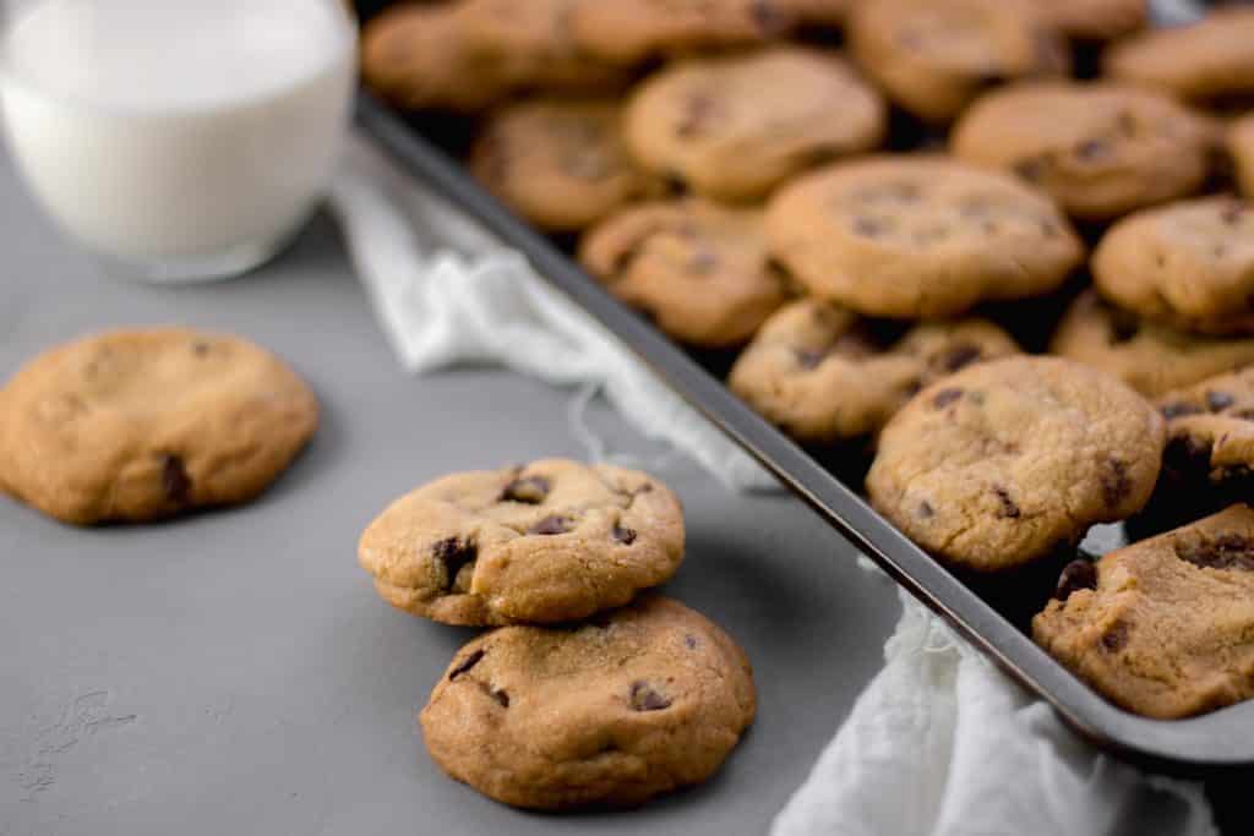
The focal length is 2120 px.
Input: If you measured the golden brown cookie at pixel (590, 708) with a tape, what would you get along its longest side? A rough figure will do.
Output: Taking its longest dimension, the golden brown cookie at pixel (590, 708) measures about 3in.
